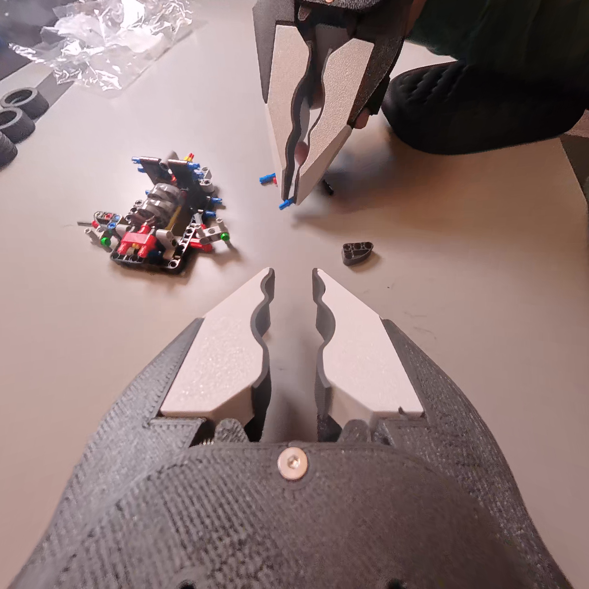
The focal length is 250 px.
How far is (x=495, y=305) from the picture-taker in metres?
0.172

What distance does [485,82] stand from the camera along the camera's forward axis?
0.810ft

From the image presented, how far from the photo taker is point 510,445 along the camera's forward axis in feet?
0.447

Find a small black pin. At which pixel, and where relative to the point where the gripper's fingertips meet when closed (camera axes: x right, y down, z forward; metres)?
(328, 188), offset (0.030, -0.080, 0.067)

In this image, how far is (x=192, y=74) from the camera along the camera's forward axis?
324 millimetres

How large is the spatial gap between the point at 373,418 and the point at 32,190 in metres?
0.353

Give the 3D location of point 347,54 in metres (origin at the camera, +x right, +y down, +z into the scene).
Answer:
(0.032, -0.144, 0.148)

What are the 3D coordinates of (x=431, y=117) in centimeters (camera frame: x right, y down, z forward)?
(13.0, -16.8, 23.5)

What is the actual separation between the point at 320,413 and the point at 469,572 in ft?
0.317

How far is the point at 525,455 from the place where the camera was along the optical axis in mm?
134

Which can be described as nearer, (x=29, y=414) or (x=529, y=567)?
(x=529, y=567)

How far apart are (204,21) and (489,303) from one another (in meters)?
0.565

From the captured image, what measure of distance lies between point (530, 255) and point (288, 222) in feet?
0.618

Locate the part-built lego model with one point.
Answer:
(165, 217)

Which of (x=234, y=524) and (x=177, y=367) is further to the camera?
(x=177, y=367)

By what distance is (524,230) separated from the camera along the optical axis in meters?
0.198

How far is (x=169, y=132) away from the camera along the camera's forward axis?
0.272 m

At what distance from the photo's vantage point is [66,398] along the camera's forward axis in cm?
15.6

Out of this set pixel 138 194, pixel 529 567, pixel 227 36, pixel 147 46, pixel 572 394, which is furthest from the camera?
pixel 227 36
